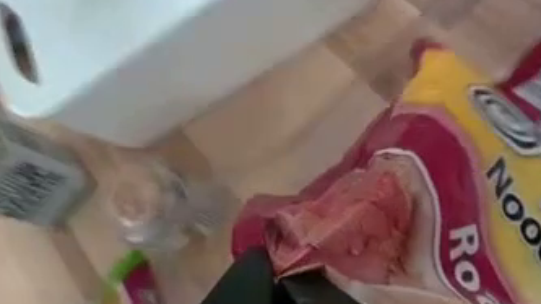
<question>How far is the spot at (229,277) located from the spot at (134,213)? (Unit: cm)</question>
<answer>Close to 14.9 centimetres.</answer>
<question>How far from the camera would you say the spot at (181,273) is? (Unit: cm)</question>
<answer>Its depth is about 27.3 centimetres.</answer>
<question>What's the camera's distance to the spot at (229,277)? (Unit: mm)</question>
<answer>That's 87 millimetres.</answer>
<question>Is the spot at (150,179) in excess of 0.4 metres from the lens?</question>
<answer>No</answer>
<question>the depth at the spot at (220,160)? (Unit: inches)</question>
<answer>The camera is 11.3 inches from the spot at (220,160).</answer>
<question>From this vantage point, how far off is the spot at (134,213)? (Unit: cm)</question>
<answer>22.6 centimetres.</answer>
